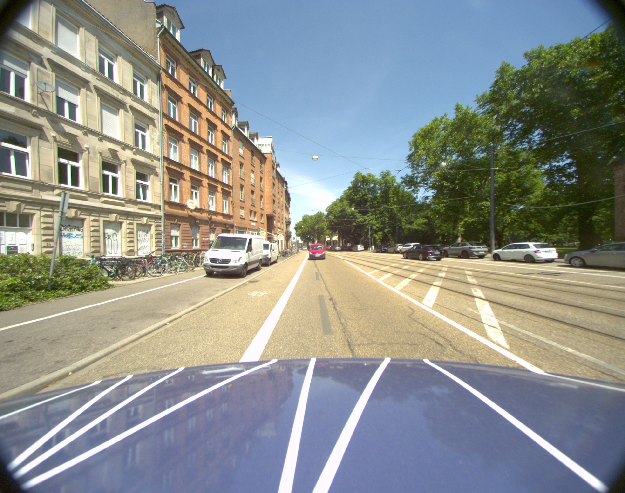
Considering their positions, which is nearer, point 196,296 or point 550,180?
point 196,296

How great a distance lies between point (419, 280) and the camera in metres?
10.1

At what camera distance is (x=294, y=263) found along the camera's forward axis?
21448mm

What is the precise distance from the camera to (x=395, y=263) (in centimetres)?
1859

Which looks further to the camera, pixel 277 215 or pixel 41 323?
pixel 277 215

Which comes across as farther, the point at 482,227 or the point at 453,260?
the point at 482,227

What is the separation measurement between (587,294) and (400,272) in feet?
22.9

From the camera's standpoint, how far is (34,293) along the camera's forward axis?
20.5 feet

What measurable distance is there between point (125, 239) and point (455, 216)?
116 ft

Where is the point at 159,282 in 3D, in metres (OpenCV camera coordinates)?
(-7.15, 1.53, 10.15)

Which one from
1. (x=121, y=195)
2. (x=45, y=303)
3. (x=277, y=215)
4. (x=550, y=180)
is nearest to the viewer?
(x=45, y=303)

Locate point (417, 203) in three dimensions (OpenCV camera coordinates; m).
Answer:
(17.20, -7.47, 36.28)

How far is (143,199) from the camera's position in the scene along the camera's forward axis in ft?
50.7

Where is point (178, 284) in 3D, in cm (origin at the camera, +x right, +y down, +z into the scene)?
(-586, 155, 953)

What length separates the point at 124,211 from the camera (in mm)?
13798

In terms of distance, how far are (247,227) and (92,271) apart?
20.8 meters

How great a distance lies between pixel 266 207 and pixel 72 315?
3013 cm

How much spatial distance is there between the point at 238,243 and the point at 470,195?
3722cm

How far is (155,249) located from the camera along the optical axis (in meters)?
15.7

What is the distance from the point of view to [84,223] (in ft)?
39.3

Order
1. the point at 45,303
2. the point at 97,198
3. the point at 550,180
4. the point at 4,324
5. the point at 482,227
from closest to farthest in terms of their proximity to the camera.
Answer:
the point at 4,324 < the point at 45,303 < the point at 97,198 < the point at 550,180 < the point at 482,227

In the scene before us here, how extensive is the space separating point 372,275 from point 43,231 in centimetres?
1627

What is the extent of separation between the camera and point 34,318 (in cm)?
510
